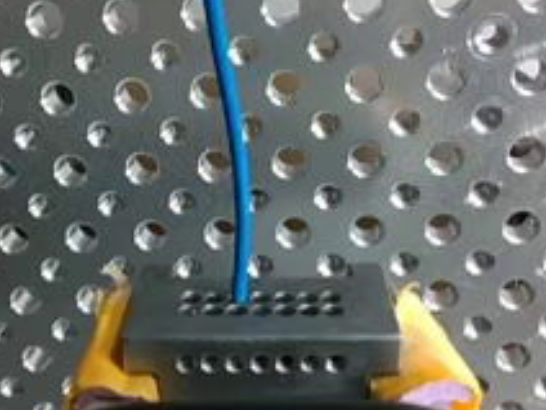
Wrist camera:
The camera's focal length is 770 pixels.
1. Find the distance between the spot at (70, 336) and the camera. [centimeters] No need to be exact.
23 cm
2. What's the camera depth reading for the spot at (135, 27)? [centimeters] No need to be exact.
20 cm
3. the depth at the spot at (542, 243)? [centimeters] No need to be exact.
21 cm
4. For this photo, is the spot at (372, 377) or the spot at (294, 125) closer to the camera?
The spot at (372, 377)
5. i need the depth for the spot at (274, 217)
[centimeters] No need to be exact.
21 cm
